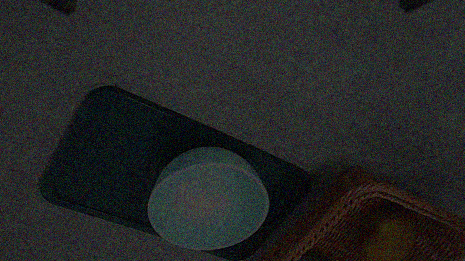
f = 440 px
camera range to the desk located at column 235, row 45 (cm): 40.3
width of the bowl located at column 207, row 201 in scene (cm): 12.0
